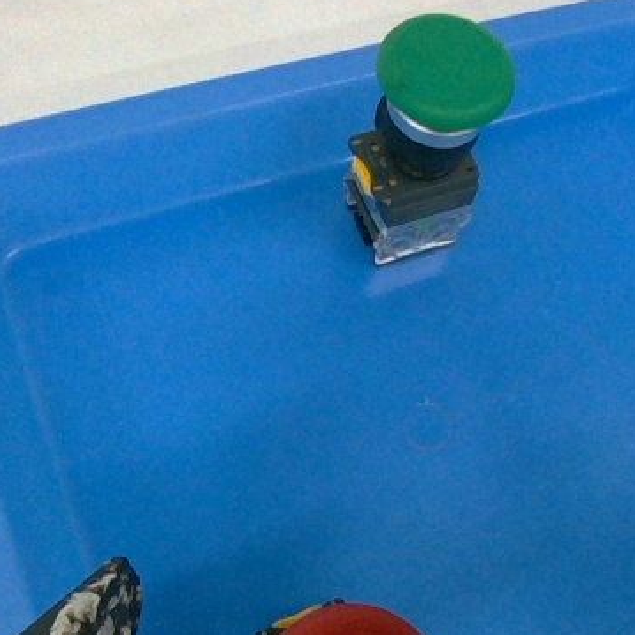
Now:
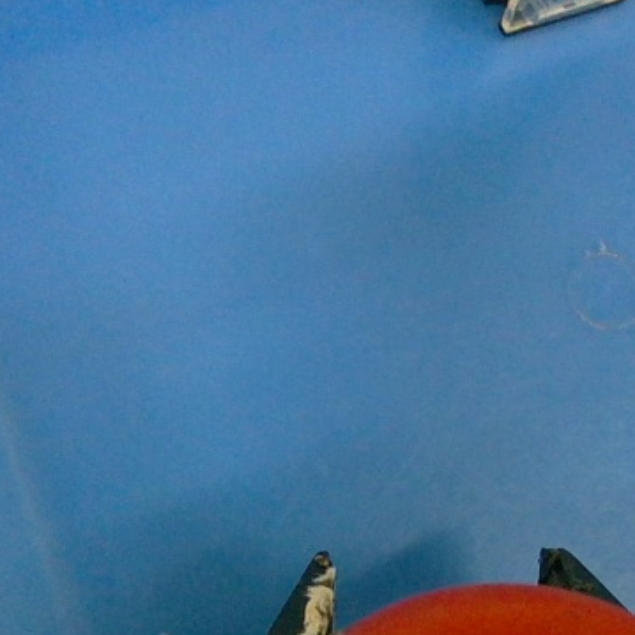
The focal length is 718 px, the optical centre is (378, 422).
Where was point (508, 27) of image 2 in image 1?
[378, 261]
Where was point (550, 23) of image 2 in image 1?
[404, 259]
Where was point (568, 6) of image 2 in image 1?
[415, 248]
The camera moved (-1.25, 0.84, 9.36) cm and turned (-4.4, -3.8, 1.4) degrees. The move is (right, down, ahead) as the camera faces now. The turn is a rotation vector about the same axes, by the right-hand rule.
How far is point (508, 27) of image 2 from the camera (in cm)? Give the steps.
Match in image 1: (378, 261)
Lens distortion: small
Without the rotation = (378, 261) rotated by (4.4, 3.8, -1.4) degrees = (421, 201)
Parallax in y = 201 - 27 = 174 px
Pixels from centre = 201 - 422 = -221 px
Depth = (focal length × move down - pixels from centre × move ahead) / parallax = (718 × 0.84 - (-221) × 9.36) / 174 = (603.12 - (-2068.56)) / 174 = 2671.68 / 174 = 15.4 cm
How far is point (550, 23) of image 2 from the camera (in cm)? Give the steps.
Match in image 1: (404, 259)
Lens distortion: small
Without the rotation = (404, 259) rotated by (4.4, 3.8, -1.4) degrees = (448, 198)
Parallax in y = 198 - 23 = 175 px
Pixels from centre = 198 - 422 = -224 px
Depth = (focal length × move down - pixels from centre × move ahead) / parallax = (718 × 0.84 - (-224) × 9.36) / 175 = (603.12 - (-2096.64)) / 175 = 2699.76 / 175 = 15.4 cm
